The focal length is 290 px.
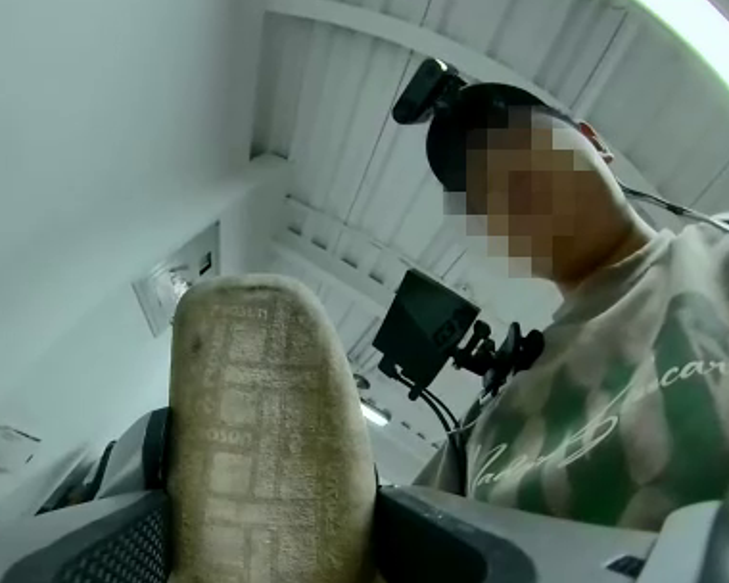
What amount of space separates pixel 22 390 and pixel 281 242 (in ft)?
6.21

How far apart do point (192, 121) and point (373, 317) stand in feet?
6.20

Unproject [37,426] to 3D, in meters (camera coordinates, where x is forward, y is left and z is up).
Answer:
(0.613, 1.327, -0.515)

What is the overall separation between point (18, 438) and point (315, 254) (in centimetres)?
214.2

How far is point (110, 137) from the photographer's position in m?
0.76

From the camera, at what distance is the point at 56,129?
1.807 ft

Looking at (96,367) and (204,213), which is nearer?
(96,367)

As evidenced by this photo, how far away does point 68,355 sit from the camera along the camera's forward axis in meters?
0.72

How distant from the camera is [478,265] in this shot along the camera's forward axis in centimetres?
187.2

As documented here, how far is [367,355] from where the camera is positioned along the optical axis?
9.206 feet

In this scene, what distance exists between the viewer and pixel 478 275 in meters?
1.91

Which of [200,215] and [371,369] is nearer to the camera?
[200,215]

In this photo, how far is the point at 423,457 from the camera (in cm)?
338.8

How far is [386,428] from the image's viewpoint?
131.69 inches

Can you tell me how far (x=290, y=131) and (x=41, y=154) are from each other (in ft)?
4.69

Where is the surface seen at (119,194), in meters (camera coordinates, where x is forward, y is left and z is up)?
(0.909, 0.946, 0.454)

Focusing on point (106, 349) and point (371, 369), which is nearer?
point (106, 349)

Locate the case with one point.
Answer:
(259,478)
